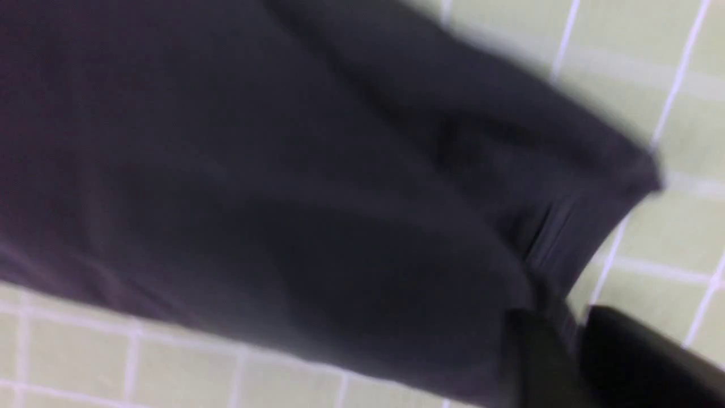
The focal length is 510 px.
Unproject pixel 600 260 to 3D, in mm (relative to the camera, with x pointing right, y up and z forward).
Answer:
(91, -19, 206)

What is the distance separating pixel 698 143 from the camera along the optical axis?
19.1 centimetres

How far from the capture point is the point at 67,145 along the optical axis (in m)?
0.185

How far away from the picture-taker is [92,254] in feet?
0.632

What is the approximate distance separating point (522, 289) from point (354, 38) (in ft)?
0.371

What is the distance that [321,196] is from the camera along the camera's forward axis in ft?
0.625

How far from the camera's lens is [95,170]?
18.6cm

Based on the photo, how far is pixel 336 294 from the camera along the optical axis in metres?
0.200

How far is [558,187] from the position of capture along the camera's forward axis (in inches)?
7.53

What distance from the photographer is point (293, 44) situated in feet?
0.578

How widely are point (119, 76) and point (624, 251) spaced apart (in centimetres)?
19.9

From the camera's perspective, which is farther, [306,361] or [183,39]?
[306,361]

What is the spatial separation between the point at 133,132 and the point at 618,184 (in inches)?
7.00

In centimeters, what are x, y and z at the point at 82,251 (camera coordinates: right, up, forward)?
(-10.8, -1.4, 19.3)

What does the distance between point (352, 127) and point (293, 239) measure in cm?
4.8

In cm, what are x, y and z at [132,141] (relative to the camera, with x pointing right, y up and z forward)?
(-8.6, 2.6, 18.4)

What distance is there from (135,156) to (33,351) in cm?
10.3

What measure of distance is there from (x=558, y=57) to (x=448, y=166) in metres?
0.054

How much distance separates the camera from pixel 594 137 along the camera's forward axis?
18.8 centimetres
